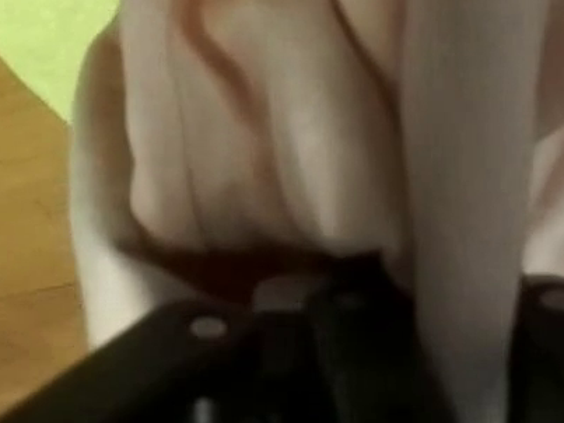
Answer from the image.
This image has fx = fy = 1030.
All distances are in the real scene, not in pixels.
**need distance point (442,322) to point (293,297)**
0.023m.

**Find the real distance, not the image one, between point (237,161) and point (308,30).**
0.022m.

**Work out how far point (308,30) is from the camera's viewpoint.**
0.136m.

